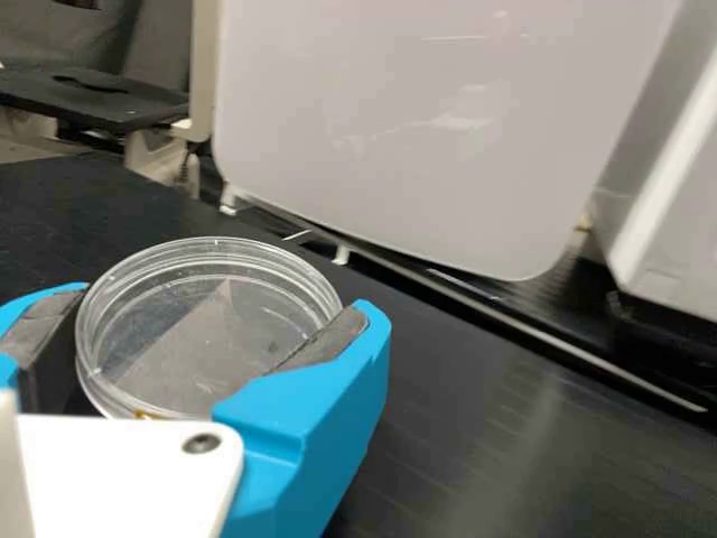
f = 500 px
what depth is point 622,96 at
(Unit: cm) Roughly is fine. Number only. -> 29
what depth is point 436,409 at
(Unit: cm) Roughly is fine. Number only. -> 21
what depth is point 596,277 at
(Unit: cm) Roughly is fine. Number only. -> 41
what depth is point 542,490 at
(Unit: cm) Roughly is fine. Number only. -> 18
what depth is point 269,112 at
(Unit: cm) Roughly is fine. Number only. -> 35
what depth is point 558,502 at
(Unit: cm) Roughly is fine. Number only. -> 18
